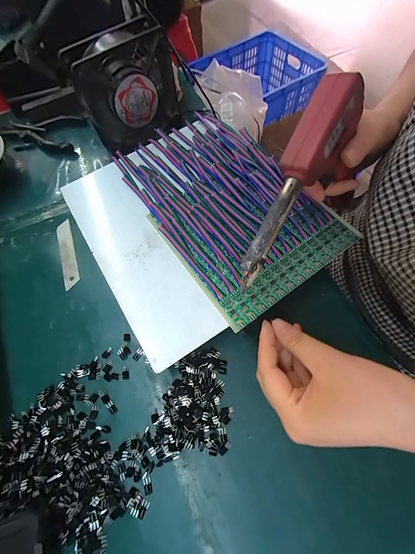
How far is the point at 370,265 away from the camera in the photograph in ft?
0.978

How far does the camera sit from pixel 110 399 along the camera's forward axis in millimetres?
233

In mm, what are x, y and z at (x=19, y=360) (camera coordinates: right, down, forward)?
(-199, 88, 257)

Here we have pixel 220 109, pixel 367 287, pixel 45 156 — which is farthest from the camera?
pixel 220 109

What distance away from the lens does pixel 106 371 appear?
24.2 centimetres

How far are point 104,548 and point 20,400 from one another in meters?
0.145

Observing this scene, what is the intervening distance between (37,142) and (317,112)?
40.4 cm

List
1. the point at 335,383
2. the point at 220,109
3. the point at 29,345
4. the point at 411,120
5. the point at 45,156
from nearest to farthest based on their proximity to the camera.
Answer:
the point at 335,383, the point at 411,120, the point at 29,345, the point at 45,156, the point at 220,109

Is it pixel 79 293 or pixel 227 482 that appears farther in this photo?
pixel 79 293

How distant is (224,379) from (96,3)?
601mm

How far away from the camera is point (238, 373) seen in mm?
237

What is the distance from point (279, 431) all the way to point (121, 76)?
423mm

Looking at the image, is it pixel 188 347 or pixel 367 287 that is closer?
pixel 188 347

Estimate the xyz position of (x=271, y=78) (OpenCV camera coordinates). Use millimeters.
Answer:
(338, -1056, 1290)

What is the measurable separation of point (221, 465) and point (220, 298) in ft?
0.465

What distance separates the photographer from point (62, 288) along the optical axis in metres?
0.283

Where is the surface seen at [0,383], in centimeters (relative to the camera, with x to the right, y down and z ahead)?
(-21.2, 10.9, 24.7)

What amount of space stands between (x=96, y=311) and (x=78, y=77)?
0.867 ft

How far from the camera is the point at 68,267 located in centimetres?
29.4

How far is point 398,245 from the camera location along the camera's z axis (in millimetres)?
210

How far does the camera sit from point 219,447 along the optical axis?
212 mm

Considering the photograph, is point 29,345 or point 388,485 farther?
point 29,345

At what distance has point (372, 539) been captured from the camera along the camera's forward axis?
181mm
